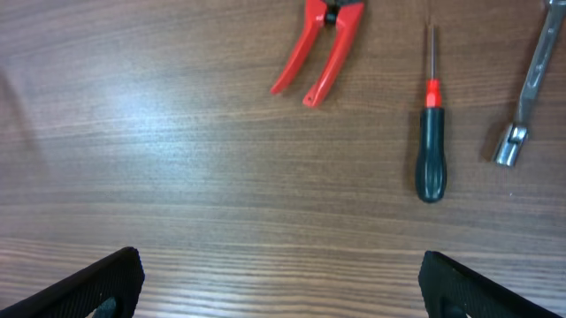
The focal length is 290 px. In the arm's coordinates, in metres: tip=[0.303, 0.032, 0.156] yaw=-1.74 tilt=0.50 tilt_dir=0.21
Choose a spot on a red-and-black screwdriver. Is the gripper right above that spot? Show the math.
Red-and-black screwdriver: pixel (431, 162)
Spot straight below the gripper: (318, 202)
Offset right in the image: about 0.090 m
Offset up in the image: about 0.037 m
Image right, in the arm's axes = (cos(yaw), sin(yaw)) = (cos(-1.74), sin(-1.74)) = (-0.168, -0.986)
Image up, in the arm's axes = (-sin(yaw), cos(yaw)) = (0.986, -0.168)
Move = offset right * image right + offset up * image up = 0.090 * (-0.168, -0.986) + 0.037 * (0.986, -0.168) = (0.021, -0.095) m
Target = tip + move = (0.303, 0.032) + (0.021, -0.095) = (0.324, -0.063) m
Length of the move = sqrt(0.021^2 + (-0.095)^2) = 0.097 m
Lined up (within 0.02 m)? 0.097 >= 0.02, so no
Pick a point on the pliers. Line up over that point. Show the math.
Pliers: pixel (339, 12)
Spot straight below the gripper: (318, 202)
Offset right in the image: about 0.019 m
Offset up in the image: about 0.167 m
Image right, in the arm's axes = (cos(yaw), sin(yaw)) = (cos(-1.74), sin(-1.74)) = (-0.168, -0.986)
Image up, in the arm's axes = (-sin(yaw), cos(yaw)) = (0.986, -0.168)
Move = offset right * image right + offset up * image up = 0.019 * (-0.168, -0.986) + 0.167 * (0.986, -0.168) = (0.161, -0.047) m
Target = tip + move = (0.303, 0.032) + (0.161, -0.047) = (0.464, -0.015) m
Length of the move = sqrt(0.161^2 + (-0.047)^2) = 0.168 m
Lined up before the move (within 0.02 m)? 0.168 >= 0.02, so no
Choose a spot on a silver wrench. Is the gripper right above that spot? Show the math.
Silver wrench: pixel (516, 133)
Spot straight below the gripper: (318, 202)
Offset right in the image: about 0.150 m
Offset up in the image: about 0.058 m
Image right, in the arm's axes = (cos(yaw), sin(yaw)) = (cos(-1.74), sin(-1.74)) = (-0.168, -0.986)
Image up, in the arm's axes = (-sin(yaw), cos(yaw)) = (0.986, -0.168)
Move = offset right * image right + offset up * image up = 0.150 * (-0.168, -0.986) + 0.058 * (0.986, -0.168) = (0.032, -0.158) m
Target = tip + move = (0.303, 0.032) + (0.032, -0.158) = (0.335, -0.126) m
Length of the move = sqrt(0.032^2 + (-0.158)^2) = 0.161 m
Lined up (within 0.02 m)? 0.161 >= 0.02, so no
